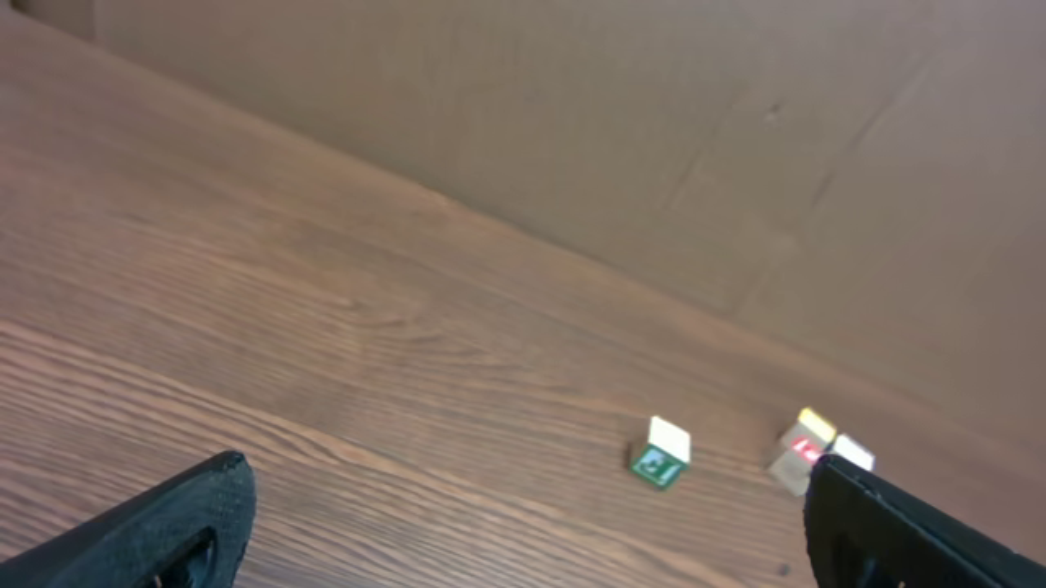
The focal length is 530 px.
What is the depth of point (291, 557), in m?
0.226
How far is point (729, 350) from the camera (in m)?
0.583
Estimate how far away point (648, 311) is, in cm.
57.7
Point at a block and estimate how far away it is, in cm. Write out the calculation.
Location: (659, 459)
Edge pixels: (644, 480), (679, 428)
Size in the image = sqrt((679 - 644)^2 + (480 - 428)^2) = 63 px
True size: about 4.2 cm
Depth = focal length * true size / size in the image = 530 * 4.2 / 63 = 35.3 cm
